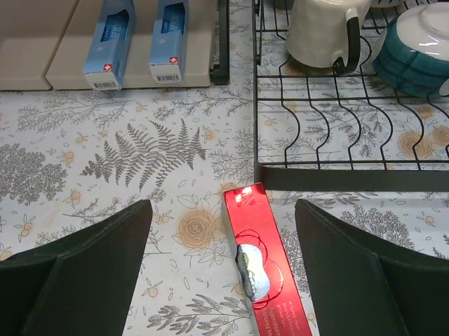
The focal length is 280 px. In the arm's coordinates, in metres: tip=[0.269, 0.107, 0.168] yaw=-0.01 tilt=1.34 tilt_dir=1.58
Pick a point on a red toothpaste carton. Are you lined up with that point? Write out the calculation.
Red toothpaste carton: pixel (269, 283)
Spot straight below the gripper: (232, 250)
Gap right in the picture ≈ 0.030 m
Gap up in the picture ≈ -0.031 m
Picture right, in the arm's axes = (cos(yaw), sin(yaw)) = (cos(-0.01), sin(-0.01)) = (1.000, -0.010)
Picture up, in the arm's axes = (-sin(yaw), cos(yaw)) = (0.010, 1.000)
Move = gap right * picture right + gap up * picture up = 0.030 * (1.000, -0.010) + (-0.031) * (0.010, 1.000) = (0.030, -0.031) m
Target = tip + move = (0.269, 0.107) + (0.030, -0.031) = (0.299, 0.076) m
Distance to move = sqrt(0.030^2 + (-0.031)^2) = 0.043 m
Lined up (within 0.02 m)? 0.043 >= 0.02, so no
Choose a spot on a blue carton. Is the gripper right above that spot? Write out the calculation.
Blue carton: pixel (105, 66)
Spot straight below the gripper: (232, 250)
Gap right in the picture ≈ -0.151 m
Gap up in the picture ≈ 0.211 m
Picture right, in the arm's axes = (cos(yaw), sin(yaw)) = (cos(-0.01), sin(-0.01)) = (1.000, -0.010)
Picture up, in the arm's axes = (-sin(yaw), cos(yaw)) = (0.010, 1.000)
Move = gap right * picture right + gap up * picture up = -0.151 * (1.000, -0.010) + 0.211 * (0.010, 1.000) = (-0.149, 0.213) m
Target = tip + move = (0.269, 0.107) + (-0.149, 0.213) = (0.120, 0.320) m
Distance to move = sqrt((-0.149)^2 + 0.213^2) = 0.260 m
Lined up (within 0.02 m)? 0.260 >= 0.02, so no
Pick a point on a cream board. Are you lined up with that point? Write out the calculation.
Cream board: pixel (64, 75)
Spot straight below the gripper: (232, 250)
Gap right in the picture ≈ -0.230 m
Gap up in the picture ≈ 0.237 m
Picture right, in the arm's axes = (cos(yaw), sin(yaw)) = (cos(-0.01), sin(-0.01)) = (1.000, -0.010)
Picture up, in the arm's axes = (-sin(yaw), cos(yaw)) = (0.010, 1.000)
Move = gap right * picture right + gap up * picture up = -0.230 * (1.000, -0.010) + 0.237 * (0.010, 1.000) = (-0.228, 0.239) m
Target = tip + move = (0.269, 0.107) + (-0.228, 0.239) = (0.041, 0.346) m
Distance to move = sqrt((-0.228)^2 + 0.239^2) = 0.330 m
Lined up (within 0.02 m)? 0.330 >= 0.02, so no
